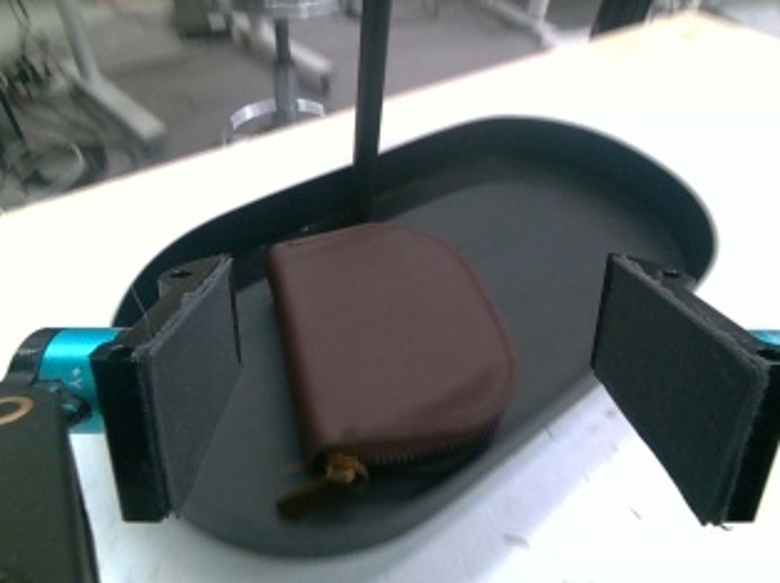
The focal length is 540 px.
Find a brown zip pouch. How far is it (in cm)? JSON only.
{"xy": [383, 343], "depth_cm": 20.2}
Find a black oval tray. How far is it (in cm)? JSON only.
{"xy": [639, 174], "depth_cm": 30.3}
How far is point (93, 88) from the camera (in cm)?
154.0
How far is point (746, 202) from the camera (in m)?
0.331
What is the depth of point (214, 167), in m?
0.334
